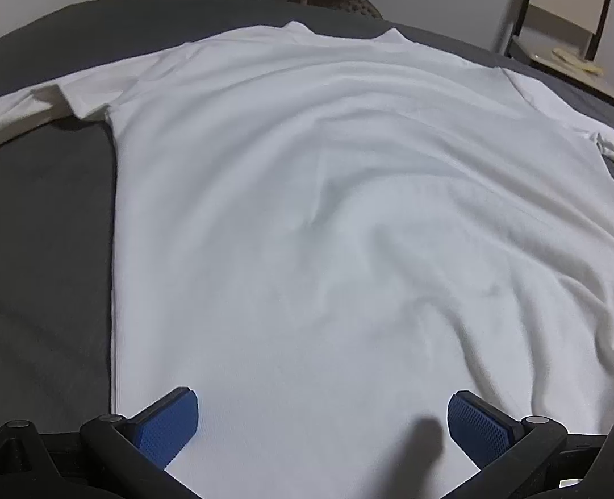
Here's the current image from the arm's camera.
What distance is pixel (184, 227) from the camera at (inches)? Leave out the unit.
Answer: 8.3
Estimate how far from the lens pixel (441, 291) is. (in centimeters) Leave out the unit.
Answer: 20.2
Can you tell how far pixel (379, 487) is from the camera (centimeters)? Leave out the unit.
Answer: 13.0
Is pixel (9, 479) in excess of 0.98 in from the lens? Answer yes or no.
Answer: yes
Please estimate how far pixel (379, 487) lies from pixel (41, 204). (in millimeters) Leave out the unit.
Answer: 226
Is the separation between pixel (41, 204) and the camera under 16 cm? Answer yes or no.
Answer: no
